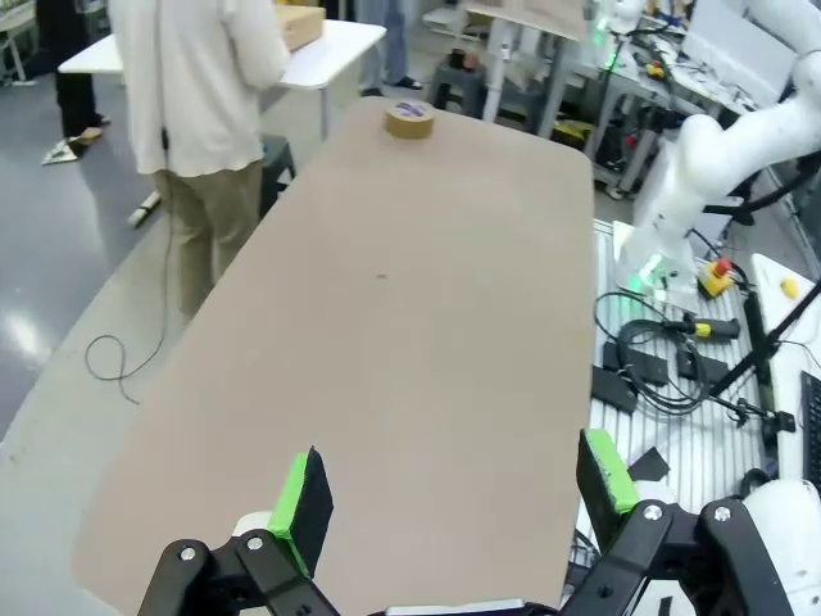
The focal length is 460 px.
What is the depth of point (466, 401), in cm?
62.8
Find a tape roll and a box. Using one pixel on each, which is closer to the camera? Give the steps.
Tape roll: pixel (408, 118), depth: about 95.7 cm
Box: pixel (300, 22), depth: about 121.5 cm
Compare the depths: 95.7 < 121.5
Answer: tape roll
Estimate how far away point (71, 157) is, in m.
2.29
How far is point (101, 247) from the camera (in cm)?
188.3
